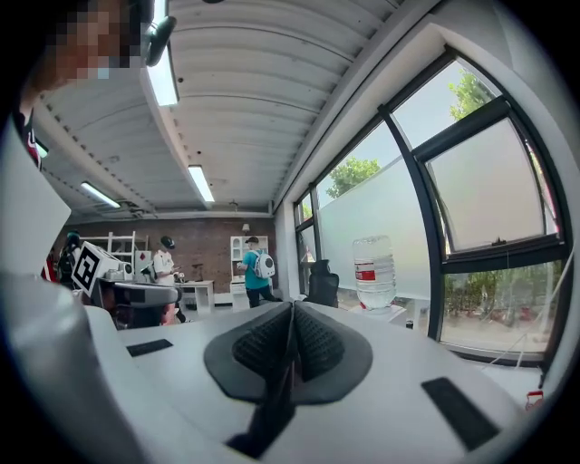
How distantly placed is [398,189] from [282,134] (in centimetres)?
177.7

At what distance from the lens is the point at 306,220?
3092mm

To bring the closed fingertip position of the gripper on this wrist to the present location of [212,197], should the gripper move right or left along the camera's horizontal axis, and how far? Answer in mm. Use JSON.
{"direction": "left", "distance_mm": 1756}

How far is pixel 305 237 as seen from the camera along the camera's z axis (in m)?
3.278

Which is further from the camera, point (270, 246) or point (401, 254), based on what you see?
point (270, 246)

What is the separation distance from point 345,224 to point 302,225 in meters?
1.468

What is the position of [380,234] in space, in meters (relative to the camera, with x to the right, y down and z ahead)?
(0.990, 0.009, 1.369)

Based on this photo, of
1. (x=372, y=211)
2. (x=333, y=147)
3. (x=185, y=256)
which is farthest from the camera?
(x=185, y=256)

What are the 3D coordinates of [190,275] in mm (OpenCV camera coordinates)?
(-3024, 1281, 3489)

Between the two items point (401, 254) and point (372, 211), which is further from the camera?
point (372, 211)

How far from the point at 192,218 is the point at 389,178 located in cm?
489.6

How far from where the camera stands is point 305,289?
3.326 m

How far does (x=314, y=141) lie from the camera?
5.783ft

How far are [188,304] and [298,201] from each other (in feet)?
13.868

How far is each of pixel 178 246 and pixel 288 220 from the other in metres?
3.508

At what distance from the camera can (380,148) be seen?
1.246m

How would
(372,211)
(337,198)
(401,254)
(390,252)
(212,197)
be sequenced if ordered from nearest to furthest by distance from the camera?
(390,252), (401,254), (372,211), (337,198), (212,197)

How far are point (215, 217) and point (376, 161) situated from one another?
170.78 inches

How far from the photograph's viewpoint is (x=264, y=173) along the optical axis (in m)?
2.809

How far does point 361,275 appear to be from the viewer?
752 mm

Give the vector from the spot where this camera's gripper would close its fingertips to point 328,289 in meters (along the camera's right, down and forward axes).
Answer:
(0.407, 0.549, 1.275)

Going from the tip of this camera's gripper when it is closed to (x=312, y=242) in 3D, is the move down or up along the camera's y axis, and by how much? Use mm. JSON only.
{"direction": "down", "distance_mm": 146}

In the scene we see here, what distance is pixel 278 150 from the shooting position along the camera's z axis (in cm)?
218.5

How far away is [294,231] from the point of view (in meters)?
3.610

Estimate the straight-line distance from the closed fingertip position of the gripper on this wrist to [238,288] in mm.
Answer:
3654

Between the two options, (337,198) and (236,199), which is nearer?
(337,198)

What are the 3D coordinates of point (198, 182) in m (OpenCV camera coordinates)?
(-1.690, -0.933, 2.148)
